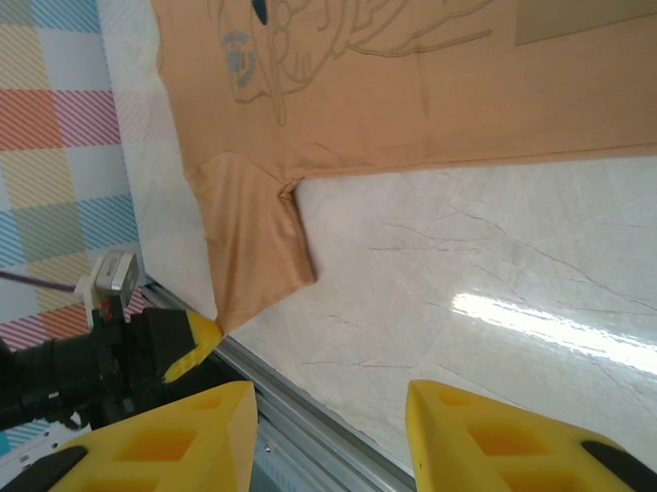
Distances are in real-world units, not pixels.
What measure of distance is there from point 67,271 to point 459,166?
0.697 meters

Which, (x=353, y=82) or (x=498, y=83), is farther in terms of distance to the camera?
(x=353, y=82)

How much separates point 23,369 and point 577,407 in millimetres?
350

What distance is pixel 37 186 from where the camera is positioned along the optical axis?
630mm

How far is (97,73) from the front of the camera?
65.9cm

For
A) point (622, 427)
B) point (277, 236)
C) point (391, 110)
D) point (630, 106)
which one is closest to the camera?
point (630, 106)

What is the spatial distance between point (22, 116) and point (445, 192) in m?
0.675

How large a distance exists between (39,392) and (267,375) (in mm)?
204

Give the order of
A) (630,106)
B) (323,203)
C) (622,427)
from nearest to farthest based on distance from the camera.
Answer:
1. (630,106)
2. (622,427)
3. (323,203)

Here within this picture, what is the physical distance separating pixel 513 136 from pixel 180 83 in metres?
0.366

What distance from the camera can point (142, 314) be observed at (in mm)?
341

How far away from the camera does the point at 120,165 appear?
70.4cm

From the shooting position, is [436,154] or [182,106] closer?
[436,154]

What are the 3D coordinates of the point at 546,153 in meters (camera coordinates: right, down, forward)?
(0.092, -0.039, 0.172)

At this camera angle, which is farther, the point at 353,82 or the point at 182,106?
the point at 182,106

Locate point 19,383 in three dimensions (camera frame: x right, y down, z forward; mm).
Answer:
(-219, 98, 282)

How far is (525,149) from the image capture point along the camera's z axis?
0.585 ft

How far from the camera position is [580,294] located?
17.4 centimetres

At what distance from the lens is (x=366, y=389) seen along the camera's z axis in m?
0.302

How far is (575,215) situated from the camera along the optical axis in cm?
16.9

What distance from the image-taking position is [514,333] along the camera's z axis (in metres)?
0.201

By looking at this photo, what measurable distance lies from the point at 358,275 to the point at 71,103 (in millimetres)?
617

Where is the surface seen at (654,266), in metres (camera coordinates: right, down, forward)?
(0.122, 0.008, 0.152)
